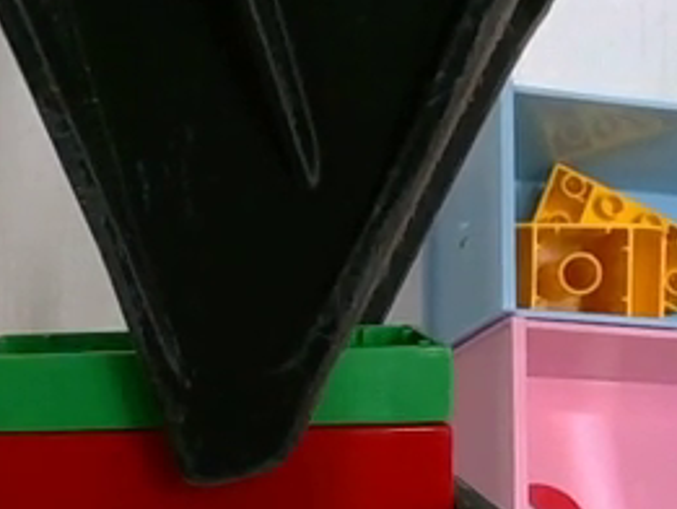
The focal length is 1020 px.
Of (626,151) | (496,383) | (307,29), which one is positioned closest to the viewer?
(307,29)

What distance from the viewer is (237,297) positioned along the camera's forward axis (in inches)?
4.26

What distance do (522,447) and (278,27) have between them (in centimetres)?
21.4

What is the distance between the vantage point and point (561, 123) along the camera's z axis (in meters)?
0.352

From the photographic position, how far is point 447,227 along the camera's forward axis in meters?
0.370

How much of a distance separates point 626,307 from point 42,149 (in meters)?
0.206

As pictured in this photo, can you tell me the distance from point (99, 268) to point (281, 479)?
0.808 ft

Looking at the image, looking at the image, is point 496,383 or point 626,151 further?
point 626,151

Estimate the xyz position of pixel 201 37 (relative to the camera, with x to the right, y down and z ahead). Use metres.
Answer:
(-0.014, -0.021, 0.104)

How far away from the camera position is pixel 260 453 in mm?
112

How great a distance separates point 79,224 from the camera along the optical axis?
1.172 feet

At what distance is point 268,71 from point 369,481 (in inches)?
2.00

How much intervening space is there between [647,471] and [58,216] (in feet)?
0.766

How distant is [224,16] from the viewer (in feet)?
0.340

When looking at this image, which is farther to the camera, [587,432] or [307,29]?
[587,432]

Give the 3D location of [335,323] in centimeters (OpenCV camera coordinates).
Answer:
(0.0, 0.7, 10.9)

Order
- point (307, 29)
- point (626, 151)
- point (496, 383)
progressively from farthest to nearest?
point (626, 151) → point (496, 383) → point (307, 29)

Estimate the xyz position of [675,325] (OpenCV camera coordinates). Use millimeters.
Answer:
(102, 23, 320)

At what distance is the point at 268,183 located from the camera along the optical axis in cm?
10.6

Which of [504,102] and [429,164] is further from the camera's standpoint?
[504,102]

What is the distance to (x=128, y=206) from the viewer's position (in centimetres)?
10.7

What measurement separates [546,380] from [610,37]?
0.146m

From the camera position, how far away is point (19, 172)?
0.357 meters
